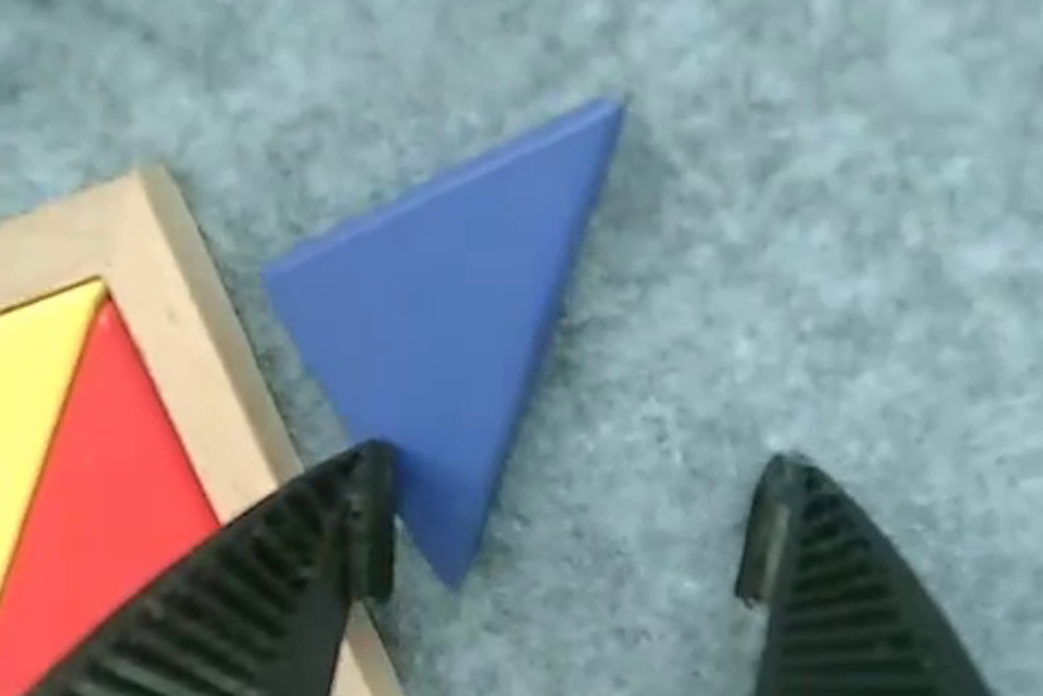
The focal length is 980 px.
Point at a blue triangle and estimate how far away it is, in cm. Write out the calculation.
Location: (418, 312)
Edge pixels: (284, 256), (547, 347)
Span in the image = √((547 − 284)² + (347 − 256)²) = 278 px
Actual span ≈ 3.2 cm
Distance from the camera = focal length × actual span ÷ span in the image = 980 × 3.2 ÷ 278 = 11.3 cm
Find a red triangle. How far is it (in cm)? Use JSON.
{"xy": [118, 507], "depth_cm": 12.2}
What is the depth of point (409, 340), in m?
0.111
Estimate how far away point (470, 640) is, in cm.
13.2
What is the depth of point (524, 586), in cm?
12.8
